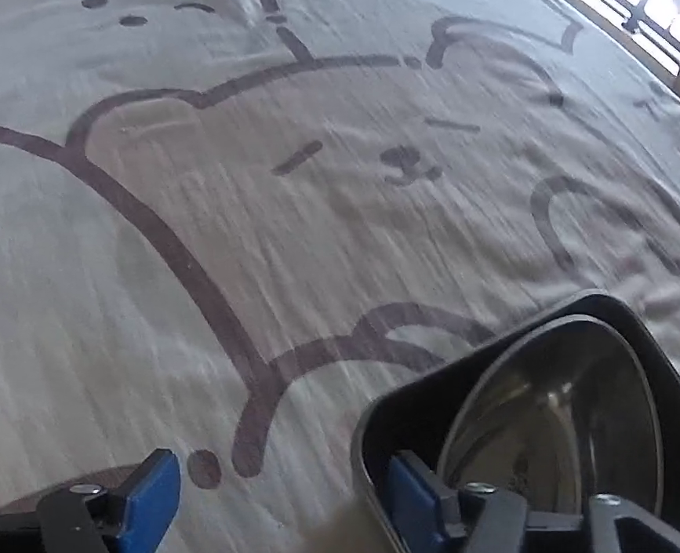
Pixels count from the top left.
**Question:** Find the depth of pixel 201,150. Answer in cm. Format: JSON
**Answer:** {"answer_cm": 28.7}

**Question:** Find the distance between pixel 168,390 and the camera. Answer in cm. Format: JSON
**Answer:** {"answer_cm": 21.1}

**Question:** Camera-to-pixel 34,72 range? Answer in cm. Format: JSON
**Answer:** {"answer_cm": 30.4}

